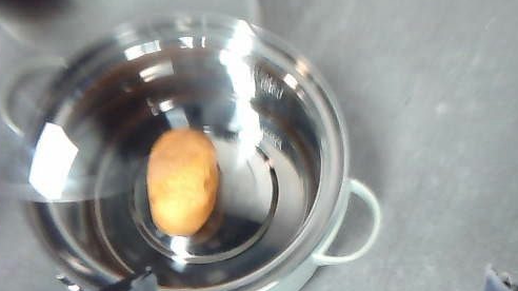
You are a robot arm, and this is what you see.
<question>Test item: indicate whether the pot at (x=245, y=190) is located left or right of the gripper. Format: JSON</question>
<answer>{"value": "left"}</answer>
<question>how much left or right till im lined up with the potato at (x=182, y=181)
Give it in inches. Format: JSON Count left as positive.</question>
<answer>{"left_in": 4.5}</answer>
